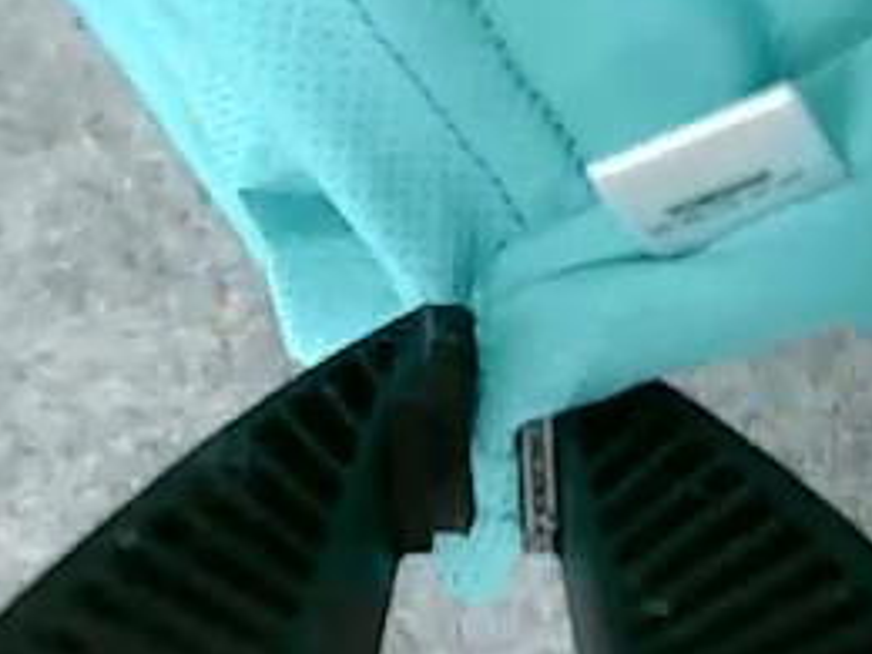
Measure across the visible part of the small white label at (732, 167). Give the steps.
Real size ≈ 1.8 cm
Edge pixels: (618, 217), (818, 131)
Apparent size = √((818 − 618)² + (217 − 131)²) = 218 px
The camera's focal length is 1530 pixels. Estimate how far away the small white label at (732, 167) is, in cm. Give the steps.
Distance = focal length × real size ÷ apparent size = 1530 × 1.8 ÷ 218 = 12.6 cm
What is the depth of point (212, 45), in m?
0.122
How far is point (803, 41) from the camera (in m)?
0.125
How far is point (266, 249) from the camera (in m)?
0.135
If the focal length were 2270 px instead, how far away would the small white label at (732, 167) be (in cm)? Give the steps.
Distance = focal length × real size ÷ apparent size = 2270 × 1.8 ÷ 218 = 18.7 cm
